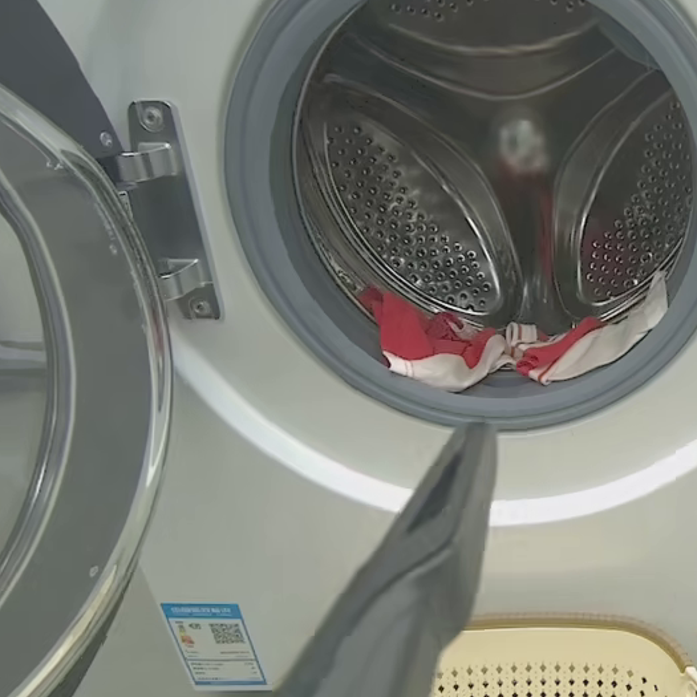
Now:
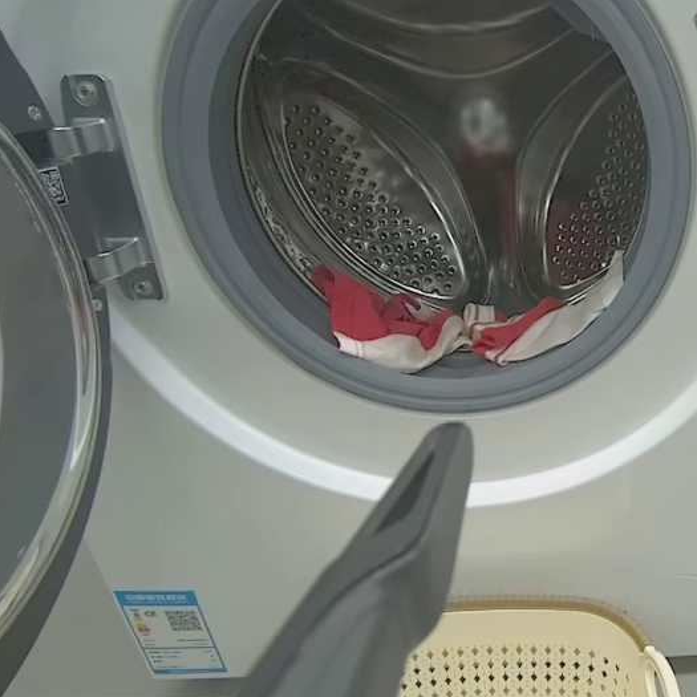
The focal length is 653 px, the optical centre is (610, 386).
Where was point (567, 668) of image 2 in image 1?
[605, 687]
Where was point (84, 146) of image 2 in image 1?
[150, 171]
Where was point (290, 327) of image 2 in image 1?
[341, 346]
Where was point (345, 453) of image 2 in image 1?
[391, 470]
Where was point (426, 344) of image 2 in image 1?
[470, 363]
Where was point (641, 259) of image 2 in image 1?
[688, 282]
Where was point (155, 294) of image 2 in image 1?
[213, 313]
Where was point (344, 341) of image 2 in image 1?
[393, 361]
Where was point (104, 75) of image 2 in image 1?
[169, 101]
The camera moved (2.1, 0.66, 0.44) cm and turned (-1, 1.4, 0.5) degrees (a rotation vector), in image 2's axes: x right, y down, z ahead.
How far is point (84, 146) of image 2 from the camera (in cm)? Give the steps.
Same point in image 1: (150, 171)
Lens distortion: too large to triangulate
Depth ≈ 38.3 cm
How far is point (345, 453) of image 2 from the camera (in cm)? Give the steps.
Same point in image 1: (391, 470)
Lens distortion: small
Without the rotation = (391, 470) rotated by (1, -1.4, -0.5) degrees = (374, 461)
Parallax in x = 374 − 345 = 29 px
Pixels from centre = 374 − 610 = -236 px
Depth = (focal length × move right − pixels from centre × move ahead) ÷ parallax = (653 × 2.1 − (-236) × 0.44) ÷ 29 = (1371.3 − (-103.84)) ÷ 29 = 1475.14 ÷ 29 = 50.9 cm
